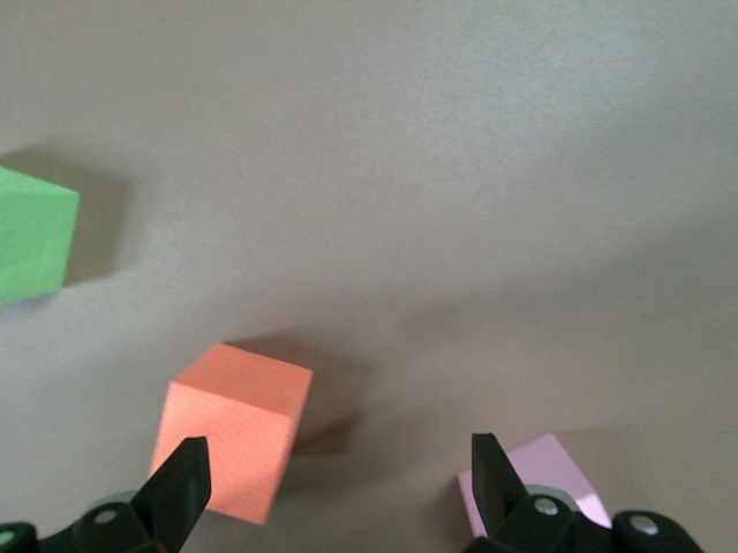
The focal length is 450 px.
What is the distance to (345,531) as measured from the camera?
28.0 cm

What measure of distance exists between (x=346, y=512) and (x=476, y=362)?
12.6 cm

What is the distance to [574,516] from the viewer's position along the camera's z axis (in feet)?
0.332

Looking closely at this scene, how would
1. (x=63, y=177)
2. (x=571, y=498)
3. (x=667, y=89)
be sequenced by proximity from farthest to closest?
(x=63, y=177) > (x=667, y=89) > (x=571, y=498)

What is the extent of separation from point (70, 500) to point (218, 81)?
0.914ft

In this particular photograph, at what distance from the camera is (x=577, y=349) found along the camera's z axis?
0.840 feet

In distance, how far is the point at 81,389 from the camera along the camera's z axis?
0.275 m

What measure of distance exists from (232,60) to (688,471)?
354 millimetres

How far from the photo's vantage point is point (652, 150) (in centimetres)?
23.8

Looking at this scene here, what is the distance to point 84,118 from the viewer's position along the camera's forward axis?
250 millimetres

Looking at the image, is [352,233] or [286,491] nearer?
[352,233]

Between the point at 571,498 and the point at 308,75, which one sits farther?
the point at 308,75

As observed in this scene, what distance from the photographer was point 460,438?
267 millimetres

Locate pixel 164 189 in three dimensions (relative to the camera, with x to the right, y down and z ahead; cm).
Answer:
(-11.9, -5.1, 25.4)

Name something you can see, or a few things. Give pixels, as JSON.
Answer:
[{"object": "pink foam cube", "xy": [543, 483]}]

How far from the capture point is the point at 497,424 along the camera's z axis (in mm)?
265

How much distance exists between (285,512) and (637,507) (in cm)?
21.6

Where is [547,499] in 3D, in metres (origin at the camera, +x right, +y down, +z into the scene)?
(0.042, 0.053, 0.106)
